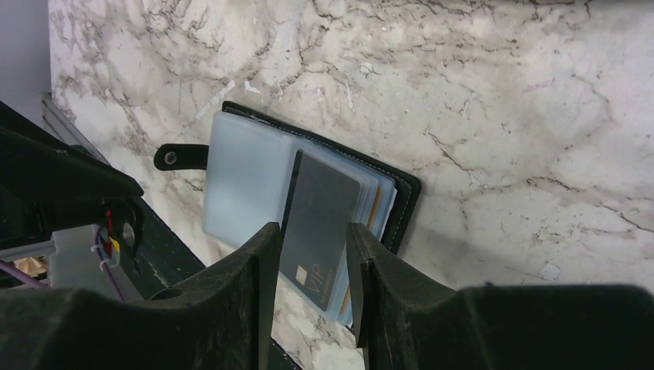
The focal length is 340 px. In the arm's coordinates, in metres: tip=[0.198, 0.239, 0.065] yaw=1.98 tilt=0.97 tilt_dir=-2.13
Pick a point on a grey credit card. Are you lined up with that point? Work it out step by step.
Grey credit card: pixel (323, 190)
Where the gripper would land if lowered straight down: (359, 215)
Gap right in the image: about -0.026 m
Gap up in the image: about 0.010 m
Image right, in the arm's axes = (cos(yaw), sin(yaw)) = (cos(1.98), sin(1.98)) = (-0.398, 0.917)
Image up, in the arm's axes = (-sin(yaw), cos(yaw)) = (-0.917, -0.398)
Move = gap right * image right + gap up * image up = -0.026 * (-0.398, 0.917) + 0.010 * (-0.917, -0.398) = (0.001, -0.028) m
Goal = tip + move = (0.198, 0.239) + (0.001, -0.028) = (0.199, 0.211) m
Length of the move = sqrt(0.001^2 + (-0.028)^2) = 0.028 m
Lined up (within 0.02 m)? 0.028 >= 0.02, so no
